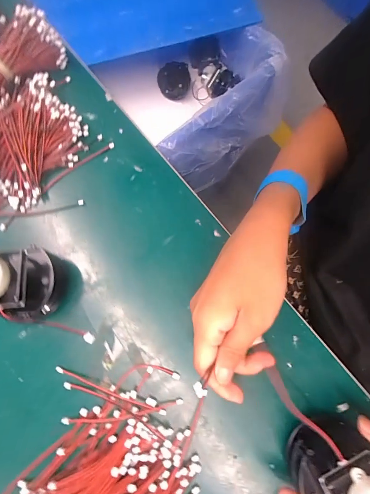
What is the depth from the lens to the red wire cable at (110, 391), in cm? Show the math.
Opposite edges: (56, 371), (163, 409)
Real size parallel to the image plane ≈ 10.4 cm
Size in the image = √((163 − 56)² + (409 − 371)²) = 114 px
Focal length ≈ 270 px
Distance = focal length × real size / size in the image = 270 × 10.4 / 114 = 24.6 cm
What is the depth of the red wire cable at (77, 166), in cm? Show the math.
Opposite edges: (42, 189), (113, 143)
Real size parallel to the image plane ≈ 9.2 cm
Size in the image = √((113 − 42)² + (189 − 143)²) = 85 px
Distance = focal length × real size / size in the image = 270 × 9.2 / 85 = 29.2 cm
